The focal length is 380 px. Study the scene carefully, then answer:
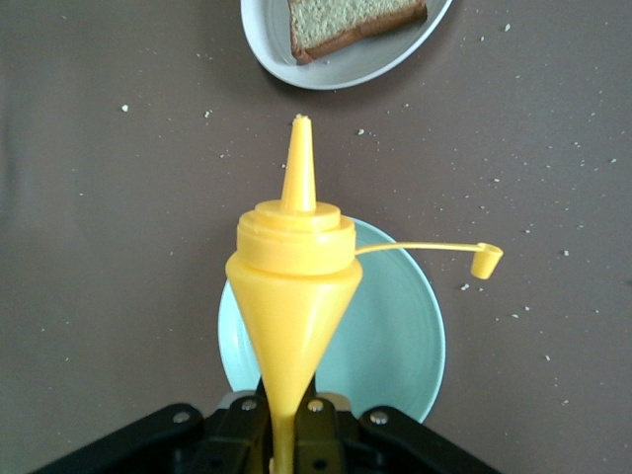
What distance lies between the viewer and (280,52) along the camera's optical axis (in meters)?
0.352

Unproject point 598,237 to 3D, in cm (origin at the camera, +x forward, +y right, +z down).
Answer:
(25.4, 18.8, -0.1)

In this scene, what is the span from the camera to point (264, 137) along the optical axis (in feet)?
1.206

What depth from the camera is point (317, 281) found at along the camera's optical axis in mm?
114

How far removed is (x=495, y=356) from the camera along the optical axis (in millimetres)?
277

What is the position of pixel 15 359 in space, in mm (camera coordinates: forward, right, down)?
(519, -416, 166)

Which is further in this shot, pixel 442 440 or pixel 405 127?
pixel 405 127

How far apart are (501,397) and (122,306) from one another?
1.296 feet

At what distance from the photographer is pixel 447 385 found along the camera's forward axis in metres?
0.289

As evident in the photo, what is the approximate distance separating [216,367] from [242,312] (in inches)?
11.39

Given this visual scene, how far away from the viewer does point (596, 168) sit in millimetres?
256

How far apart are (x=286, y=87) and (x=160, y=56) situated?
178 millimetres

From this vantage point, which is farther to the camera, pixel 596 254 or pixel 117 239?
pixel 117 239

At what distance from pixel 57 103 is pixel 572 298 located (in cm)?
61.8

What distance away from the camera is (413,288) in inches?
11.32

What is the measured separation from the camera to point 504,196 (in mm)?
279

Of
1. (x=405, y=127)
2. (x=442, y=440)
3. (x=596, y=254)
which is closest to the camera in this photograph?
(x=442, y=440)
